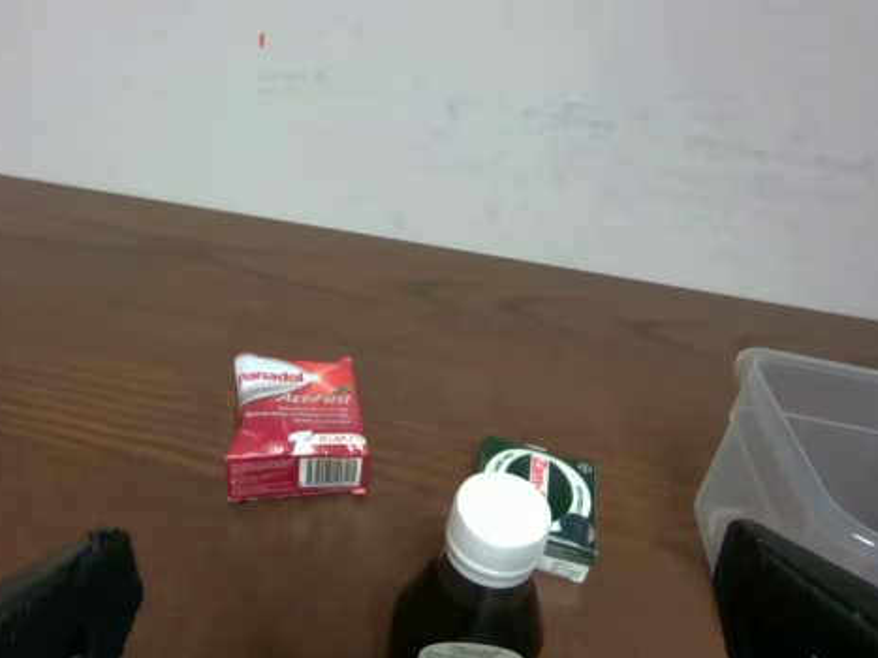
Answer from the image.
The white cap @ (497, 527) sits 86 millimeters from the gripper's fingertips.
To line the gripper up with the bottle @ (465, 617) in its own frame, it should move 17 millimeters to the right and 87 millimeters down.
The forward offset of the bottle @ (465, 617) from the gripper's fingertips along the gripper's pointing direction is 60 millimeters.
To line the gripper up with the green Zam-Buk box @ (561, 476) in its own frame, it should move 77 millimeters to the right and 131 millimeters down.
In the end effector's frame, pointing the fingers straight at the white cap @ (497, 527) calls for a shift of 25 millimeters to the right and 53 millimeters down.
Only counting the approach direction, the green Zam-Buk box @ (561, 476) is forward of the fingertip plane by 183 millimeters.
